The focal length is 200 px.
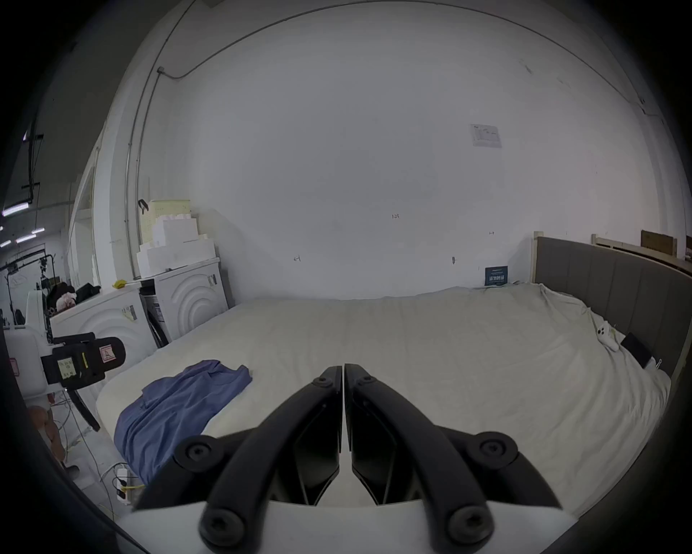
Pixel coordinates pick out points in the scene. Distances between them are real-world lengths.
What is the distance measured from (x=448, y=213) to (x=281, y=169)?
1.090 meters

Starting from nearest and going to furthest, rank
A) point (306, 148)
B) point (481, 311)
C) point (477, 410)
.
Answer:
point (477, 410) < point (481, 311) < point (306, 148)

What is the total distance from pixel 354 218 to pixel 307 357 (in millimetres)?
847

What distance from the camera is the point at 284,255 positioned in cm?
133.0

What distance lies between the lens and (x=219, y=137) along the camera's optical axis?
1199mm

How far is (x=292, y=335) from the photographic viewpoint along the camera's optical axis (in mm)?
812

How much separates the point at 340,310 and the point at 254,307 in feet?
1.824

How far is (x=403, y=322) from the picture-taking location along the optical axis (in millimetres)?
827

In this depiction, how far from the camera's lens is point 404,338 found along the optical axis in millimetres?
697

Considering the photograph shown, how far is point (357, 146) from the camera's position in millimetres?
1083

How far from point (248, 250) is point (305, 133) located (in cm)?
90.1

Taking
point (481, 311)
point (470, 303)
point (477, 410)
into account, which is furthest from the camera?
point (470, 303)

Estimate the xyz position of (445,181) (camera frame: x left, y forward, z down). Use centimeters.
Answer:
(-59.1, 104.5, -56.8)

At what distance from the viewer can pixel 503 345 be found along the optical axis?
0.523m

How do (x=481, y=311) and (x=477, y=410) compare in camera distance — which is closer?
(x=477, y=410)

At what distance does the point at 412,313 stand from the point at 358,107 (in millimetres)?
1266

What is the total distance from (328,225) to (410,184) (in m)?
0.556

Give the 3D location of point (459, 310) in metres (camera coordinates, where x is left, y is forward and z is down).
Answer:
(-0.519, 0.844, 0.149)

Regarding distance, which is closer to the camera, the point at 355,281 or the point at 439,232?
the point at 439,232

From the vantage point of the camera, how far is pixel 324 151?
1.122m

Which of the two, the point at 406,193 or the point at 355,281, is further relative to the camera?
the point at 355,281

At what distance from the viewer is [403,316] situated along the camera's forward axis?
0.882 meters

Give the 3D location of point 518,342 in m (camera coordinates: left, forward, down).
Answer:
(-0.579, 0.509, 0.217)
